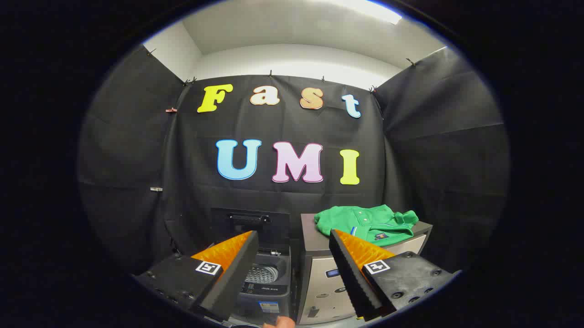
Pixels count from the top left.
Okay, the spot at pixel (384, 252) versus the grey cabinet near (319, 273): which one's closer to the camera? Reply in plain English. Comparing how far the spot at pixel (384, 252) and the grey cabinet near (319, 273) are from the camera, the nearer is the spot at pixel (384, 252).
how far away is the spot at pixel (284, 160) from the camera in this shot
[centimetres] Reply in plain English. Looking through the camera, the spot at pixel (284, 160) is about 101.1 centimetres away.
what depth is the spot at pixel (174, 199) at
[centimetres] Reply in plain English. The distance from the camera to the spot at pixel (174, 199) is 83.1 centimetres.
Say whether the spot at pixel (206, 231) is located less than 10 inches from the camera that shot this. No
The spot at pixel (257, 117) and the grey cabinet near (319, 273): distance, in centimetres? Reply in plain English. The spot at pixel (257, 117) and the grey cabinet near (319, 273) sit about 109.6 centimetres from each other.
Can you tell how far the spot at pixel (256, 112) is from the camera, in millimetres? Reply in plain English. The estimated depth of the spot at pixel (256, 112) from the camera is 1012 millimetres.
